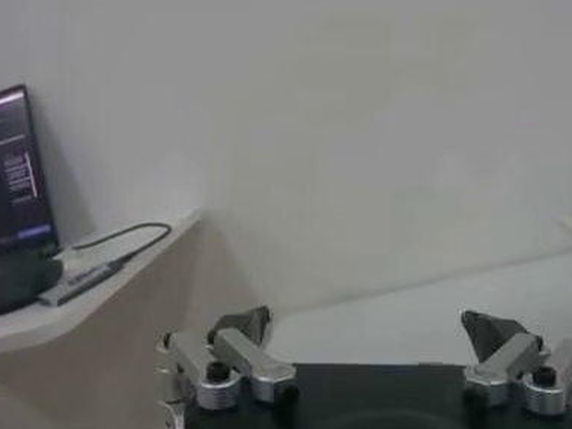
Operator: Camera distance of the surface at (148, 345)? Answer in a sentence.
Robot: Along the camera's viewing axis, the surface at (148, 345) is 87.4 centimeters out.
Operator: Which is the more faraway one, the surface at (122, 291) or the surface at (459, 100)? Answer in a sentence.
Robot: Between the surface at (122, 291) and the surface at (459, 100), the one lying at greater depth is the surface at (122, 291).
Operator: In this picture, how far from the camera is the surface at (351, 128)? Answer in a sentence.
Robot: The camera sees the surface at (351, 128) at a depth of 69.8 centimeters.
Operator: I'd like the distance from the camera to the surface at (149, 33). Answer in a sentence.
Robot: The surface at (149, 33) sits 72.6 centimeters from the camera.
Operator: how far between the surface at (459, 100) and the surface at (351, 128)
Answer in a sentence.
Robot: Going straight from the surface at (459, 100) to the surface at (351, 128) covers 15.6 centimeters.
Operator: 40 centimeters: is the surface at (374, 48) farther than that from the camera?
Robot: yes
